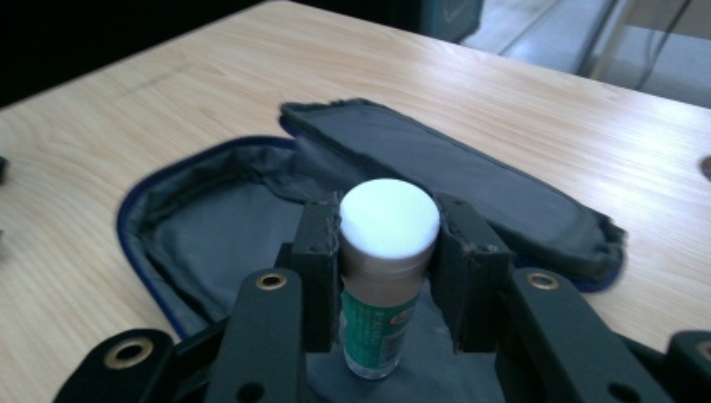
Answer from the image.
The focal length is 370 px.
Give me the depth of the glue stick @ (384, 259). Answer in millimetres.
83 mm
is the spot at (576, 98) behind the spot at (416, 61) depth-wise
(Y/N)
N
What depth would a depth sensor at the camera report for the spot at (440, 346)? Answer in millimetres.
169 mm
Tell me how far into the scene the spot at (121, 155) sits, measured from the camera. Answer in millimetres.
293 mm
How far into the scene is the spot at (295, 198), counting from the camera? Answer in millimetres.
236 mm
